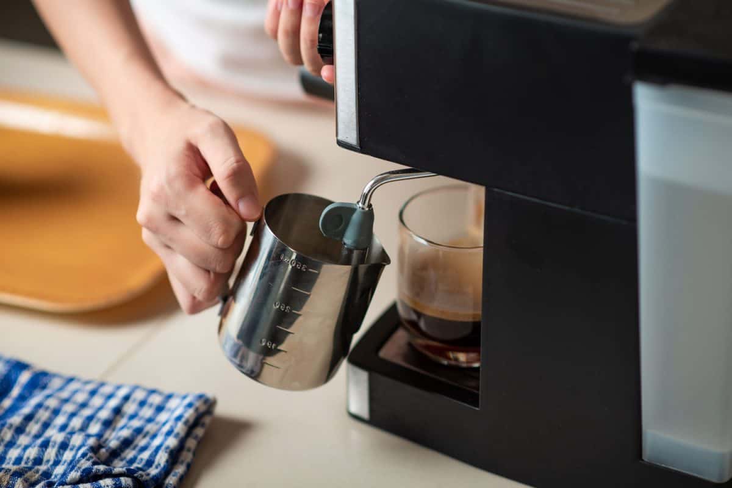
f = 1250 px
**Question:** Which one is closer to the lens, the glass cup or point (714, 249), in this image? Reply in plain English.
**Answer:** In this photo, of the glass cup and point (714, 249), the one closer to the camera is point (714, 249).

**Question:** how far is it the glass cup seen at (442, 272) to the drip tray seen at (426, 364)
Give it in mm. Reply in plain English.
**Answer:** The real-world distance between the glass cup seen at (442, 272) and the drip tray seen at (426, 364) is approximately 60 mm.

**Question:** What is the depth value of the drip tray in mm? Reply in plain English.
**Answer:** The depth at the drip tray is 699 mm.

**Question:** hey which is further back, point (13, 270) or point (531, 358)
Reply in plain English.
**Answer:** Checking point (13, 270) against point (531, 358), the farther from the camera turns out to be point (13, 270).

**Question:** Can you estimate how far point (13, 270) is from point (531, 358) in mm? Reply in plain English.
**Answer:** Point (531, 358) and point (13, 270) are 377 mm apart.

**Question:** depth of point (555, 277)
Give it in mm. Reply in plain English.
**Answer:** The distance from the camera to point (555, 277) comes out to 603 mm.

**Question:** Length of the straight line joining point (555, 277) and point (714, 249) in mm? Reply in plain English.
**Answer:** As the crow flies, point (555, 277) to point (714, 249) is 82 mm.

